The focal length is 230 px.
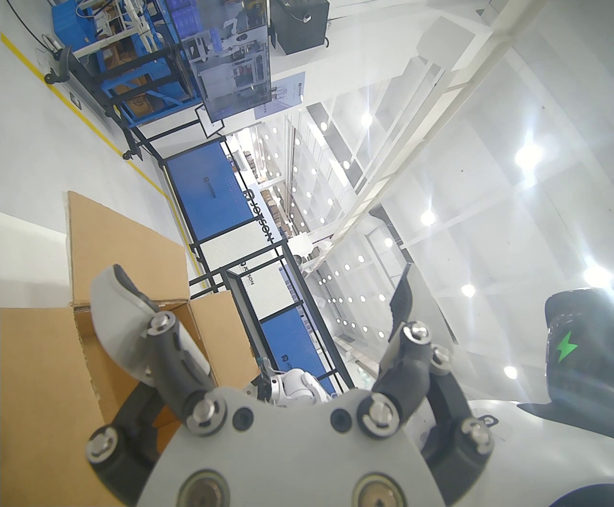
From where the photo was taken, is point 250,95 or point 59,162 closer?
point 59,162

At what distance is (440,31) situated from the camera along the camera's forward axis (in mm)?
3163

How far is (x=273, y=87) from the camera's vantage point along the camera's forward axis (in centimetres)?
308.3

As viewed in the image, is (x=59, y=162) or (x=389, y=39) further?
(x=389, y=39)

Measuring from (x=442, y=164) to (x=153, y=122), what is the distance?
4.988 m

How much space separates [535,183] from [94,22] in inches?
236.28

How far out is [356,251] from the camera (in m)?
7.134

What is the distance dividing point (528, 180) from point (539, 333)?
2.664m

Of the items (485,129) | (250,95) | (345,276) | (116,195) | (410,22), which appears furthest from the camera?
(345,276)

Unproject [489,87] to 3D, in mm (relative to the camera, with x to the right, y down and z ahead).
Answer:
(3297, -2862, 3550)

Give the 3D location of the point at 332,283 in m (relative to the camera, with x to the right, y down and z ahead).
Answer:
(1.291, 0.849, 7.570)

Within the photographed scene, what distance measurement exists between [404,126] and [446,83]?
0.900 metres

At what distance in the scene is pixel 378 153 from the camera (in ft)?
16.306

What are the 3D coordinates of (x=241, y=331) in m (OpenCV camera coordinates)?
(-0.131, 0.186, 0.574)

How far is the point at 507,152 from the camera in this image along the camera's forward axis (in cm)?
357.7

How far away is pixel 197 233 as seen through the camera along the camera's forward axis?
127.39 inches

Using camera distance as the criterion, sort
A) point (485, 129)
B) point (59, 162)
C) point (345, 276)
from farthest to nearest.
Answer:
point (345, 276)
point (485, 129)
point (59, 162)

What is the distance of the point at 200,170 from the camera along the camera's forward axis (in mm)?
3404

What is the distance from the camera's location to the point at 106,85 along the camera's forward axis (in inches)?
81.14

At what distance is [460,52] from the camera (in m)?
3.094

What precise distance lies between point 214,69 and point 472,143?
4.380m

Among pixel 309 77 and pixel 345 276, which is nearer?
pixel 309 77

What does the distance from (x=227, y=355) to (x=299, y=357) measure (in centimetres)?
278.2
